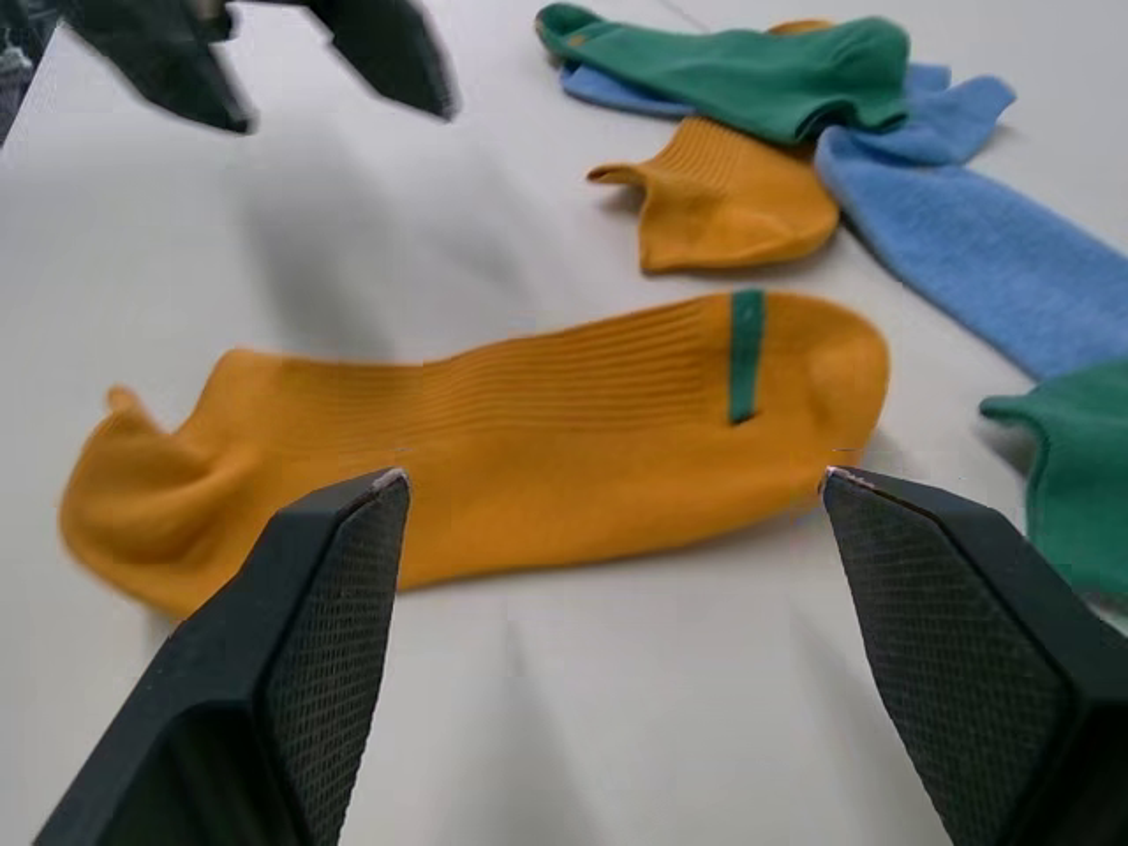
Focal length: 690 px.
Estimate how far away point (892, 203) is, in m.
0.25
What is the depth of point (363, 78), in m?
0.21
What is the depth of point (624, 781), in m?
0.13
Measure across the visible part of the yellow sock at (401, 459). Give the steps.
Physical size ≈ 19.7 cm
Opposite edges: (64, 500), (882, 403)
Size in the image = √((882 - 64)² + (500 - 403)²) = 824 px
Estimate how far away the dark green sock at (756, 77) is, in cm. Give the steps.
Physical size ≈ 14.0 cm
Opposite edges: (605, 70), (900, 84)
Size in the image = √((900 - 605)² + (84 - 70)²) = 295 px
Distance = focal length · physical size / size in the image = 690 · 14.0 / 295 = 32.7 cm
